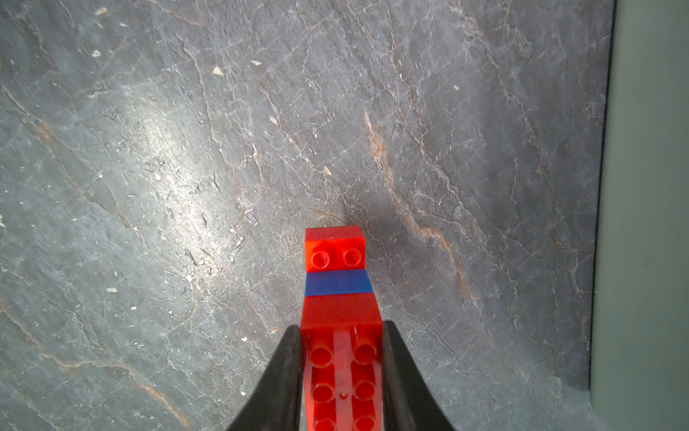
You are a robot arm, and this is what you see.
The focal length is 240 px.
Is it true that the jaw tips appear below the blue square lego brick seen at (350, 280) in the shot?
yes
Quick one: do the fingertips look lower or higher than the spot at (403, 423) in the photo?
higher
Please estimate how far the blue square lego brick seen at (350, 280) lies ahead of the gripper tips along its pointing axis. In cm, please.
2.5
